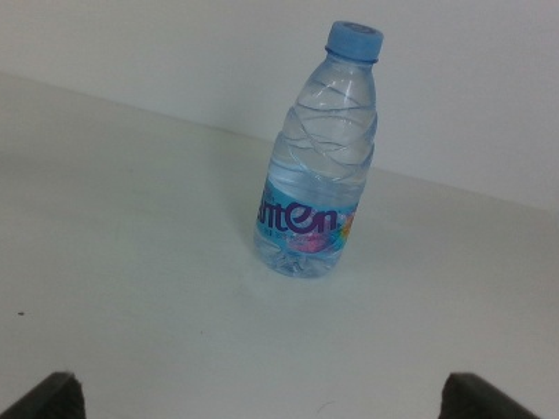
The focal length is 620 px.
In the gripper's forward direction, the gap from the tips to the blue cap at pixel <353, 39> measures 274mm.
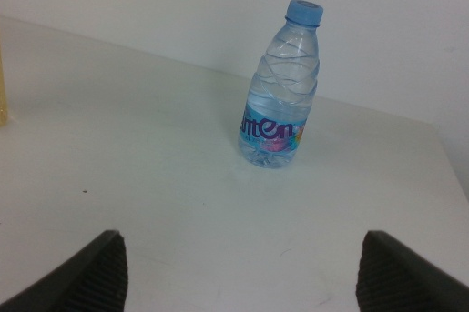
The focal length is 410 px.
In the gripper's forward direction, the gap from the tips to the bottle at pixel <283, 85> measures 277mm.
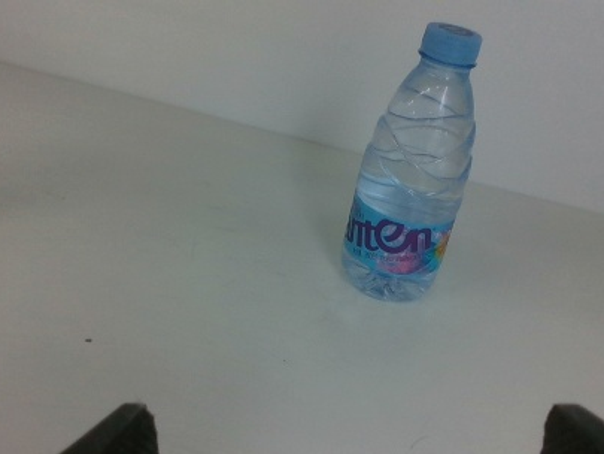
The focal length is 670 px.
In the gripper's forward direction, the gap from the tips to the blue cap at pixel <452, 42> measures 272mm.
